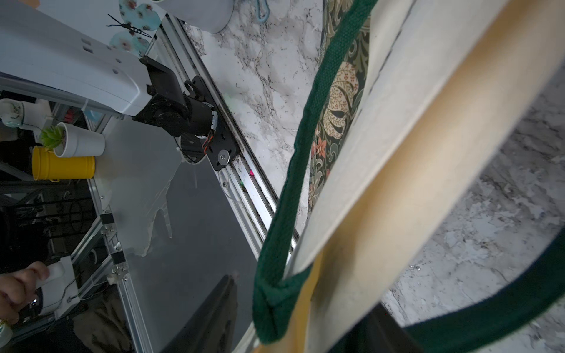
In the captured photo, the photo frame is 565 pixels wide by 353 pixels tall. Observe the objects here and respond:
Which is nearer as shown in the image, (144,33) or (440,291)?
(440,291)

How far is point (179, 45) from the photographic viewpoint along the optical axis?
1.539 feet

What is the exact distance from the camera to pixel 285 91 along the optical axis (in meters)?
0.349

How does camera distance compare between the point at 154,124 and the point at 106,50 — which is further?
the point at 154,124

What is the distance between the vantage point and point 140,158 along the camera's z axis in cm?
53.7

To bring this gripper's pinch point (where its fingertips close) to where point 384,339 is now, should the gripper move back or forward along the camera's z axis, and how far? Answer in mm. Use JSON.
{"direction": "back", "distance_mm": 36}

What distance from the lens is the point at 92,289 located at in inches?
24.33

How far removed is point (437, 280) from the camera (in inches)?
9.98

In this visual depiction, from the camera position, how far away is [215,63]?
423 millimetres

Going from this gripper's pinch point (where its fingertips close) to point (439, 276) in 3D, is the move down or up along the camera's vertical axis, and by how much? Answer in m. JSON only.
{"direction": "down", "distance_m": 0.070}

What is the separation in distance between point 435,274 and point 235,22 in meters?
0.522

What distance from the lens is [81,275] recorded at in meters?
0.646

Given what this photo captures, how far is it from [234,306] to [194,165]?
0.398 metres

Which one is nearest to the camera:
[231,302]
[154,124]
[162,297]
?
[231,302]

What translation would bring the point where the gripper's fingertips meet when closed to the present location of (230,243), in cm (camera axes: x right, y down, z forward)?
(-10.7, 7.6, 30.1)

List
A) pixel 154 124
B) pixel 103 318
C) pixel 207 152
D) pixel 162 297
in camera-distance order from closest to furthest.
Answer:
pixel 154 124 < pixel 207 152 < pixel 162 297 < pixel 103 318

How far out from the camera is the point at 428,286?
25.7 centimetres

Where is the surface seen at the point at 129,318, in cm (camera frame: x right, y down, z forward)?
(-43.6, 37.7, 55.7)

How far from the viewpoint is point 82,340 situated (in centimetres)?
59.0

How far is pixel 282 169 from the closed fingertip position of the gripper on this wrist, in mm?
264

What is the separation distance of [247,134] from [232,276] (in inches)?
10.39

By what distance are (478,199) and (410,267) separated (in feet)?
0.370

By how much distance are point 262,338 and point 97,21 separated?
65.7 centimetres

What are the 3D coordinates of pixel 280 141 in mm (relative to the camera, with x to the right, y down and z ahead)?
(-5, -57, 354)

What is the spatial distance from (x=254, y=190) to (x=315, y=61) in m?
0.233

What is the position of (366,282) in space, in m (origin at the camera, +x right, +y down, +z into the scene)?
(0.027, 0.033, 0.065)
